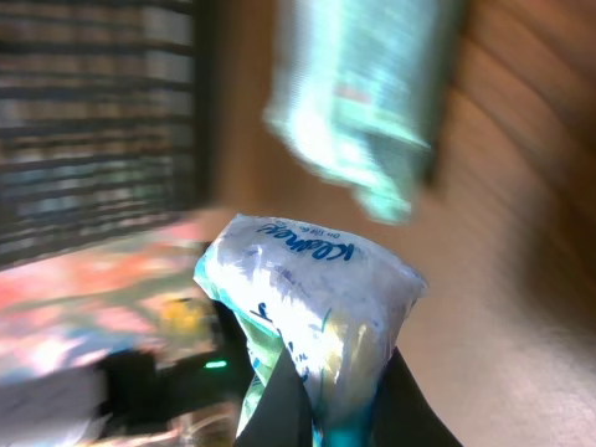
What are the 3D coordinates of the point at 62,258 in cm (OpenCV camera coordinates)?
(-59.0, 8.9, 105.6)

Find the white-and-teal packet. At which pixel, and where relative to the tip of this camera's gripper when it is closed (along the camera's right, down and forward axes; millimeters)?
[307, 311], offset (-5, -17, -14)

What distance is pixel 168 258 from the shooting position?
117.5cm

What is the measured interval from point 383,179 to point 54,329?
1274mm

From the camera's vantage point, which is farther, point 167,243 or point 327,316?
point 167,243

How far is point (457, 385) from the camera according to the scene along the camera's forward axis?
15.8 centimetres

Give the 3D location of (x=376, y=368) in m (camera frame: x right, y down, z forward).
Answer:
(0.015, 0.027, 0.073)

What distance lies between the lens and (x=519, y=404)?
130 millimetres

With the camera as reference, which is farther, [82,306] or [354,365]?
[82,306]

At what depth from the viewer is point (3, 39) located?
321 millimetres

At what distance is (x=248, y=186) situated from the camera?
39.6 cm

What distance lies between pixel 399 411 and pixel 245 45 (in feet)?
1.15

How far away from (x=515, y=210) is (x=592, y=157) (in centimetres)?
2.9

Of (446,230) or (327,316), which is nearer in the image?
(327,316)

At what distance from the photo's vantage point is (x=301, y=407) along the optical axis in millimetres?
66

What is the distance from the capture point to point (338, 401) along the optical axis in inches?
2.80

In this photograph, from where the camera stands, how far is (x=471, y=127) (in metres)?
0.14

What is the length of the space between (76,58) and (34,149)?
9.7 centimetres
